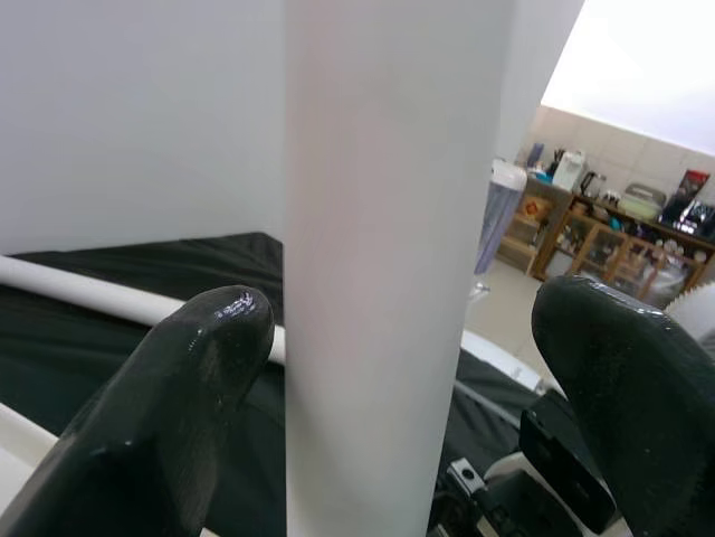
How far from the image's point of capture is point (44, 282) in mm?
431

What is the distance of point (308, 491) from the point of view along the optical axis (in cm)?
9.8

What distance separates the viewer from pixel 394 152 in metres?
0.064

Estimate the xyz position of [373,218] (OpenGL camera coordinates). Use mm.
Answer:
(2, 8, -70)

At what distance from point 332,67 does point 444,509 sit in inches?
7.65

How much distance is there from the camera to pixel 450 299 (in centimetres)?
8.2

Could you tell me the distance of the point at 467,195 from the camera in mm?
74

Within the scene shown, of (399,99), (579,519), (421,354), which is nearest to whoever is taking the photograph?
(399,99)

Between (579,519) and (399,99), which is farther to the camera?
(579,519)

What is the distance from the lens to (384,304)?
77 millimetres

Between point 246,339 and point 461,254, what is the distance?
42 mm

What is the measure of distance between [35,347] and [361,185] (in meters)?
0.427

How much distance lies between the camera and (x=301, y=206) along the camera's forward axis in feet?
0.245

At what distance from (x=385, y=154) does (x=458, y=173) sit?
0.013 m

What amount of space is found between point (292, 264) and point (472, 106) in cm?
4.1

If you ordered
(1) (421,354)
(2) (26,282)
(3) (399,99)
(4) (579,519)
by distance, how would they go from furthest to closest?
(2) (26,282) > (4) (579,519) > (1) (421,354) > (3) (399,99)

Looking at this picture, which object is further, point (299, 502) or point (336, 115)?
point (299, 502)

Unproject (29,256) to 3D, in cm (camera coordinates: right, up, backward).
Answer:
(-36.0, 1.5, -48.2)

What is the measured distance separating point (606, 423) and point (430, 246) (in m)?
0.042

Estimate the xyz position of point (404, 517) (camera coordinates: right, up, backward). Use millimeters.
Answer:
(9, -52, -95)

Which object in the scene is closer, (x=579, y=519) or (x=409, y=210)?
(x=409, y=210)

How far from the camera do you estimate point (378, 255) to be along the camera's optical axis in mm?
73

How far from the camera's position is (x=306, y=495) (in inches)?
3.87
